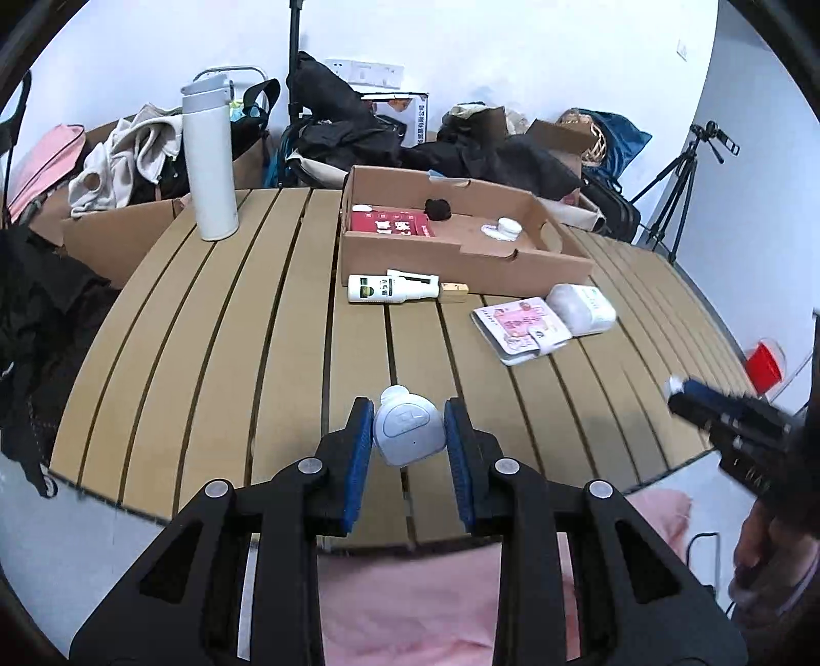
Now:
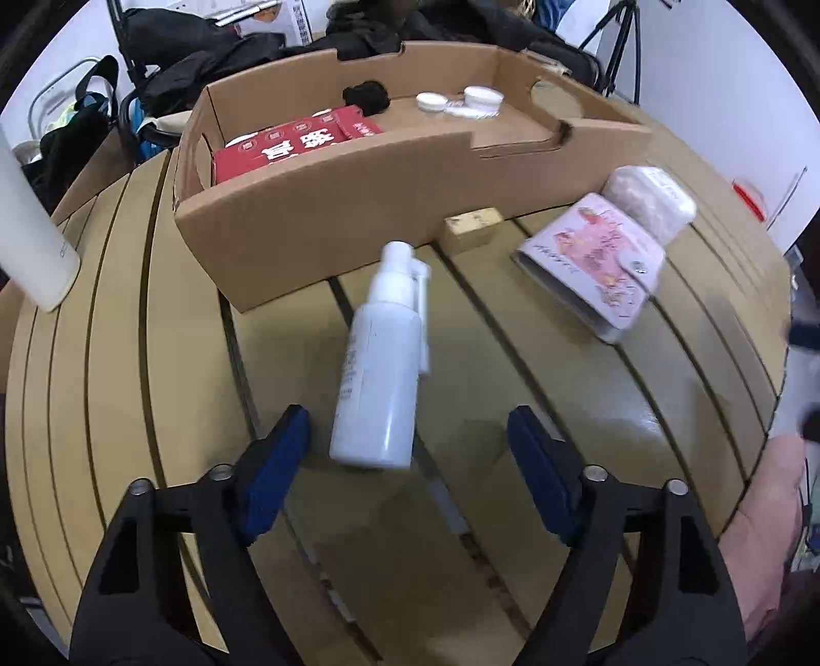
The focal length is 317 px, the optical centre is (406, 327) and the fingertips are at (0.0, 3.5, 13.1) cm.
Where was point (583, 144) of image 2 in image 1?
[528, 263]
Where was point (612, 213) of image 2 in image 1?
[544, 309]
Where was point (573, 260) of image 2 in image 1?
[498, 321]
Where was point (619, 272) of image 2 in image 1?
[525, 333]
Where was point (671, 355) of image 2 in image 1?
[547, 384]
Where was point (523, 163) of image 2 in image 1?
[489, 266]
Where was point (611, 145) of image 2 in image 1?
[552, 267]
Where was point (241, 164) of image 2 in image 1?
[364, 224]
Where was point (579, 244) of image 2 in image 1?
[508, 316]
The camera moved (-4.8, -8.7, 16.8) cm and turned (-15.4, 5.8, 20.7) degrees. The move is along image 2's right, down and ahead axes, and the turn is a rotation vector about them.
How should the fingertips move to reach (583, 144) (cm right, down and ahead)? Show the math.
Same point in image 1: (528, 263)
Lens distortion: too large to triangulate
Depth ≈ 14.6 cm
Right of the camera ≈ 10.7 cm
Down from the camera ≈ -11.2 cm
Offset = (right, down, depth) - fingertips = (10.7, -11.2, 14.6) - (0.0, 3.5, 13.1) = (10.7, -14.7, 1.5) cm
Is that point where the fingertips would close? no
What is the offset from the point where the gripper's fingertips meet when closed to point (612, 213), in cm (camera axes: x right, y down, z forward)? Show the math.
Same point in image 1: (544, 309)
Lens distortion: too large to triangulate
Depth ≈ 17.3 cm
Right of the camera ≈ 14.1 cm
Down from the camera ≈ -7.8 cm
Offset = (right, down, depth) - fingertips = (14.1, -7.8, 17.3) - (0.0, 3.5, 13.1) = (14.1, -11.3, 4.2) cm
Is that point where the fingertips would close? no
